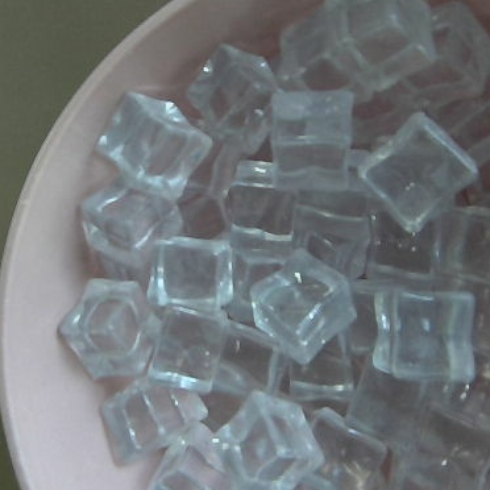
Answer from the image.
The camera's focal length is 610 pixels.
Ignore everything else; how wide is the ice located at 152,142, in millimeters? It's about 30 mm across.
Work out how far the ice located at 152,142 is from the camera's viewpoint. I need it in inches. Depth: 8 in.
